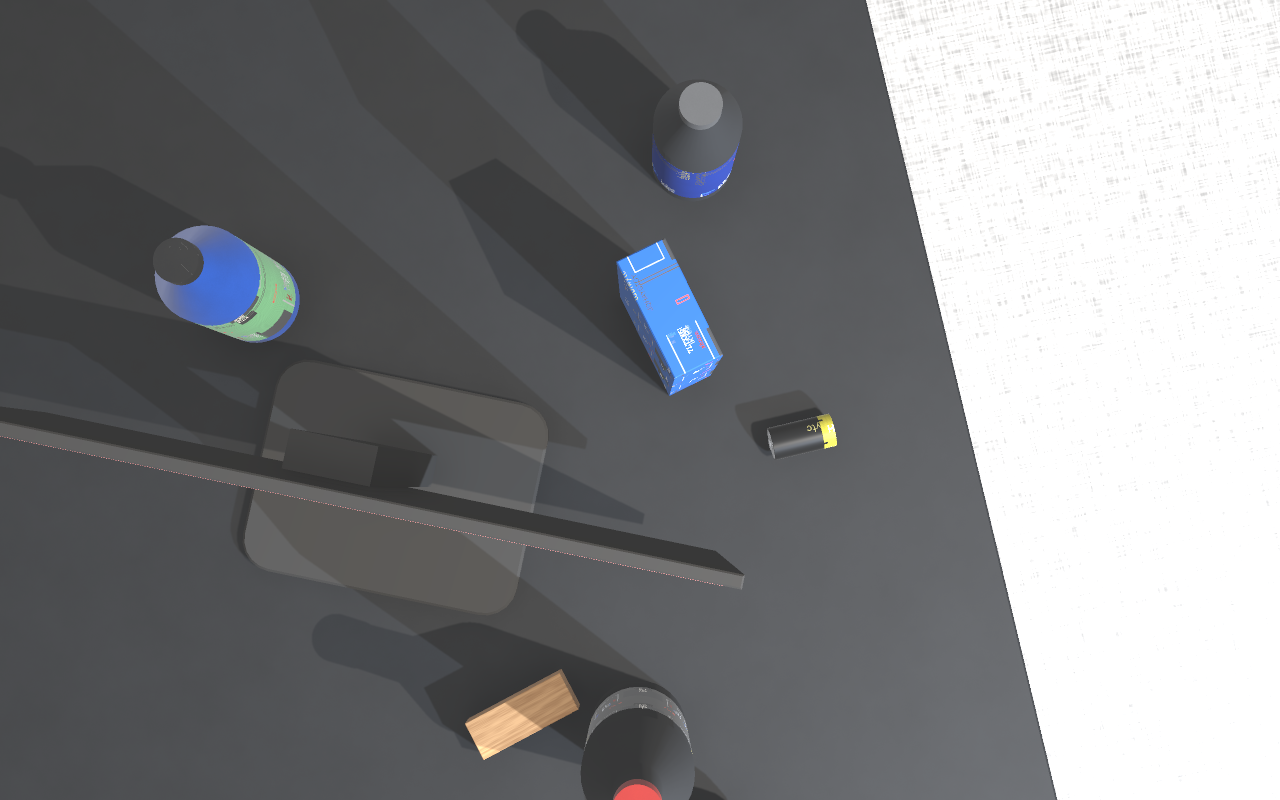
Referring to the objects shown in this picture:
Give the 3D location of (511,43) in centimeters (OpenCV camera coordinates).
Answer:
(-10.4, -28.8, 122.3)

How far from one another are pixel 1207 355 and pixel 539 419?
3.323ft

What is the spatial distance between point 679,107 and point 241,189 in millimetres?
393

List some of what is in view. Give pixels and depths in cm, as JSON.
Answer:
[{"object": "bottle", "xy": [225, 284], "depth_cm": 104.2}, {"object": "box", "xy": [667, 316], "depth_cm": 101.9}]

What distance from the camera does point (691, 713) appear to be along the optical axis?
46.91 inches

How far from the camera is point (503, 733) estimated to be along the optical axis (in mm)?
1163

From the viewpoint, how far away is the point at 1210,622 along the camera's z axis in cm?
182.8

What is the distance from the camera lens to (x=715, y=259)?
1.21m

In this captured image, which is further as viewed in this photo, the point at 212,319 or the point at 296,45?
the point at 296,45

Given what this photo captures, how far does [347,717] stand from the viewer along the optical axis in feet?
3.91

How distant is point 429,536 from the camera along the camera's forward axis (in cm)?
119.0

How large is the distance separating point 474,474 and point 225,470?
397 mm

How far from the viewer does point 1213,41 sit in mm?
1870

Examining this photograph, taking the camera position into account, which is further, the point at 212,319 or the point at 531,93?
the point at 531,93

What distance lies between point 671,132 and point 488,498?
12.81 inches

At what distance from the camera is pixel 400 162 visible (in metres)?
1.22

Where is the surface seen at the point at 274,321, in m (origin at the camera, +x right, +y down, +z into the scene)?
(-0.281, -0.060, 1.162)
